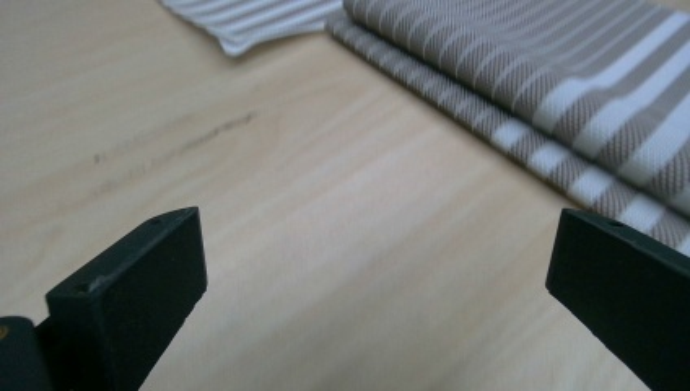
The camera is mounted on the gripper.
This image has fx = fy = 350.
Depth of pixel (487, 131) from the viewer? -> I'd say 19.2 cm.
Which sits further from the lens, pixel (124, 80) or pixel (396, 168)? -> Pixel (124, 80), I'd say.
I'd like the distance from the camera to pixel (28, 100). -> The depth is 23.4 cm.
